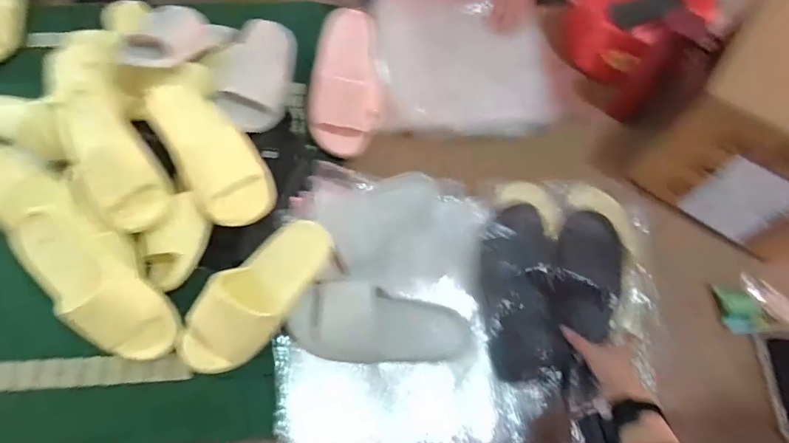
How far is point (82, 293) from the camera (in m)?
0.617
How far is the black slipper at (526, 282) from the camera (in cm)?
67.6
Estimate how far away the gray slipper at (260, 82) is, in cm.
81.5
